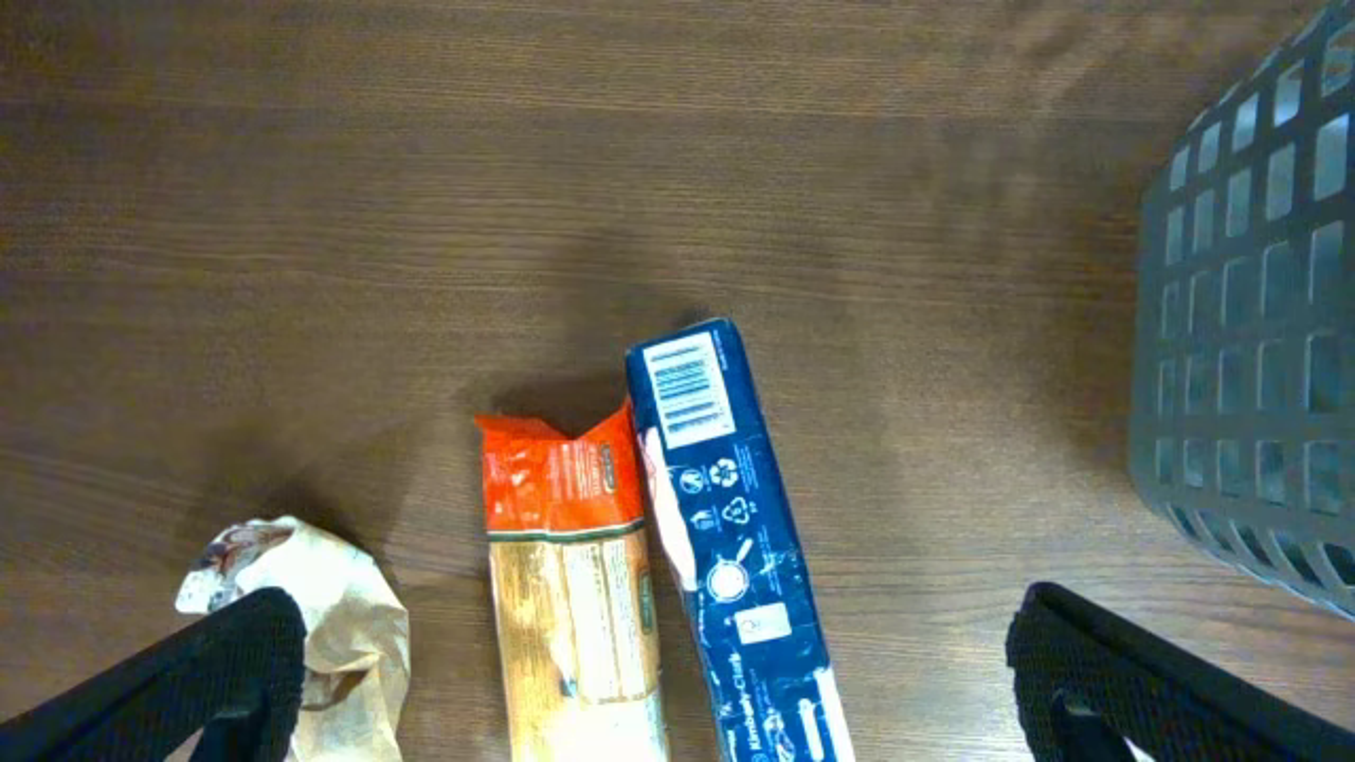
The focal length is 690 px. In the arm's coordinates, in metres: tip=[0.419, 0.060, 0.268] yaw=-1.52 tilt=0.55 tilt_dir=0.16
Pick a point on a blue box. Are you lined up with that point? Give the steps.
Blue box: at (716, 494)
Where the gripper would land: (709, 505)
Gap right in the picture: about 0.003 m
Gap up in the picture: about 0.006 m
Picture right, in the arm's axes = (cos(yaw), sin(yaw)) = (cos(-1.52), sin(-1.52)) = (0.051, -0.999)
Picture up, in the arm's axes = (-sin(yaw), cos(yaw)) = (0.999, 0.051)
Move = gap right * picture right + gap up * picture up = 0.003 * (0.051, -0.999) + 0.006 * (0.999, 0.051) = (0.006, -0.003) m
Goal = tip + move = (0.419, 0.060) + (0.006, -0.003) = (0.425, 0.057) m
Distance to move = sqrt(0.006^2 + (-0.003)^2) = 0.007 m
Lined up (within 0.02 m)? 0.007 < 0.02, so yes
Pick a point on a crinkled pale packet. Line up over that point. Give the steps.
Crinkled pale packet: at (269, 553)
Where the gripper would land: (709, 505)
Gap right in the picture: about -0.213 m
Gap up in the picture: about -0.027 m
Picture right, in the arm's axes = (cos(yaw), sin(yaw)) = (cos(-1.52), sin(-1.52)) = (0.051, -0.999)
Picture up, in the arm's axes = (-sin(yaw), cos(yaw)) = (0.999, 0.051)
Move = gap right * picture right + gap up * picture up = -0.213 * (0.051, -0.999) + (-0.027) * (0.999, 0.051) = (-0.038, 0.211) m
Goal = tip + move = (0.419, 0.060) + (-0.038, 0.211) = (0.381, 0.271) m
Distance to move = sqrt((-0.038)^2 + 0.211^2) = 0.214 m
Lined up already (within 0.02 m)? 0.214 >= 0.02, so no
